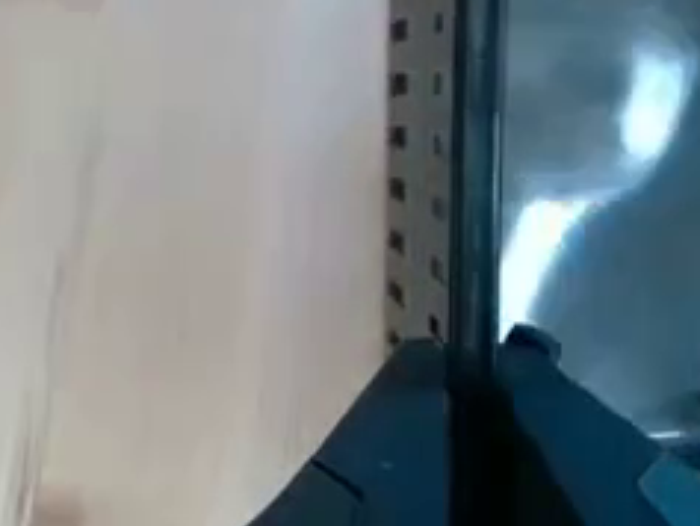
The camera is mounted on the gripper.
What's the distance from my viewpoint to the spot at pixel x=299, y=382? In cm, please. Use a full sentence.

The distance from the camera to the spot at pixel x=299, y=382 is 24.8 cm.

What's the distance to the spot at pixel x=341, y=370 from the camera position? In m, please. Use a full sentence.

The distance from the camera to the spot at pixel x=341, y=370 is 0.249 m.

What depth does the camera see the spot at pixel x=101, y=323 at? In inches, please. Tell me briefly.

The depth of the spot at pixel x=101, y=323 is 9.8 in.

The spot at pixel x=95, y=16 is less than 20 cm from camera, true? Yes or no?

no

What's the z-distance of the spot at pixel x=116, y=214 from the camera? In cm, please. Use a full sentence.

Along the camera's viewing axis, the spot at pixel x=116, y=214 is 25.2 cm out.

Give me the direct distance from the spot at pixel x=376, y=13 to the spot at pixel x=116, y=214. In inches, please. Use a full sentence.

Measured in 3D, the distance from the spot at pixel x=376, y=13 to the spot at pixel x=116, y=214 is 3.5 in.

